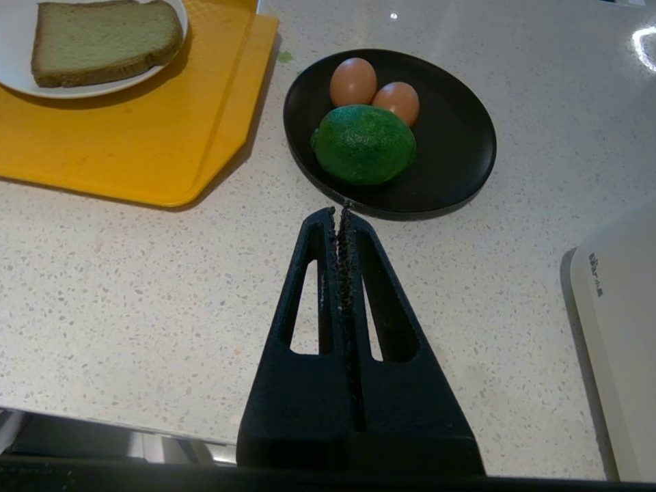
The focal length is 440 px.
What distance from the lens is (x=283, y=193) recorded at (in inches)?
15.06

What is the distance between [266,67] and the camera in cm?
45.2

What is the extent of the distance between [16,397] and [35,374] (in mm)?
17

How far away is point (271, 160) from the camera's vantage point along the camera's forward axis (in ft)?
1.304

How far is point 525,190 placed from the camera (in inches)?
16.90

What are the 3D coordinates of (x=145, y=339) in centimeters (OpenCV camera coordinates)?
(-13.1, 6.7, 30.6)

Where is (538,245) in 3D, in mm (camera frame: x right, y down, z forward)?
(184, 0, 403)

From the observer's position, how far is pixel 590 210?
43.2 cm

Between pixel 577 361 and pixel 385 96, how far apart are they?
0.269 metres

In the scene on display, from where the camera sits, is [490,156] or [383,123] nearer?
[383,123]

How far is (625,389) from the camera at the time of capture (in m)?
0.302

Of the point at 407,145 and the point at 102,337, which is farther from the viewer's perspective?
the point at 407,145

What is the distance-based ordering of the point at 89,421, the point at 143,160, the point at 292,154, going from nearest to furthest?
the point at 89,421 < the point at 143,160 < the point at 292,154

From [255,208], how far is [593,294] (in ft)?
0.875

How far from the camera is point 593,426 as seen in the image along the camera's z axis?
0.334 m

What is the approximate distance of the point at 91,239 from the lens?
1.092 feet

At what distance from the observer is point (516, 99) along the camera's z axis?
0.487 m

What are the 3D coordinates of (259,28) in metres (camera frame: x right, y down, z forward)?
(-0.069, -0.218, 0.436)

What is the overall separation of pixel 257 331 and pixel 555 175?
1.071 ft

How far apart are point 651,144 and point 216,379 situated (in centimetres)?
49.8

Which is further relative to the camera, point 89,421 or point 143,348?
point 143,348

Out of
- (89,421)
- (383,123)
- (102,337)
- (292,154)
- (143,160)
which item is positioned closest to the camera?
(89,421)

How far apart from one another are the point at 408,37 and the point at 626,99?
0.254 metres
